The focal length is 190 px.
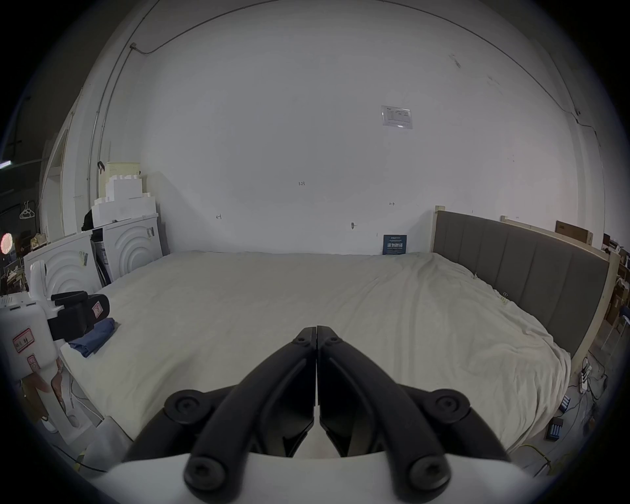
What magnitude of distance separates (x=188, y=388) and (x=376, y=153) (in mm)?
1437

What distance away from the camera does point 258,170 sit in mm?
1174

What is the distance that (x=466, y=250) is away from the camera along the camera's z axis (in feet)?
2.45

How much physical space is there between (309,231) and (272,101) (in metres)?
1.00

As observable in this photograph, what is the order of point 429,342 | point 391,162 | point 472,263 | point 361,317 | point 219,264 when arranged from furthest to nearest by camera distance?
point 391,162 > point 219,264 > point 472,263 > point 361,317 > point 429,342

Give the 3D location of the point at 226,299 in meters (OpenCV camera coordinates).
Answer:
(-0.332, 0.175, 0.636)

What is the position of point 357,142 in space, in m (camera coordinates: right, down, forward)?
(0.285, -0.734, 1.083)

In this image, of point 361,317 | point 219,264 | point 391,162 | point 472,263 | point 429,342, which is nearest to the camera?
point 429,342

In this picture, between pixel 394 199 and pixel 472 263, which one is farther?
pixel 394 199

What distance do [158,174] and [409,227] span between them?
2.16 m

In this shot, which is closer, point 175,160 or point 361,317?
point 361,317

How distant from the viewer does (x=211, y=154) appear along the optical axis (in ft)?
3.77

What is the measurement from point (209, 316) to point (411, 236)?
1.29m

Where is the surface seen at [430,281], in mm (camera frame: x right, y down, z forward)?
(499, 125, 702)

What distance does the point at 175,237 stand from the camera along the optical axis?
134.6 cm

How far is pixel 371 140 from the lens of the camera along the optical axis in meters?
1.07

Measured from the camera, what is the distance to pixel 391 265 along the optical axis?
936mm

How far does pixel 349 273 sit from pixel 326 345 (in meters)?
0.80

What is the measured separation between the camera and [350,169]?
1139 mm

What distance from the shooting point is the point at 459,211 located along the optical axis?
1.13 meters

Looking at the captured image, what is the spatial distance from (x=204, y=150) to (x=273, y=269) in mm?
1106

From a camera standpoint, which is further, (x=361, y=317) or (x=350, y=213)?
(x=350, y=213)

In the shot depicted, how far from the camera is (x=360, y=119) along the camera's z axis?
3.392ft
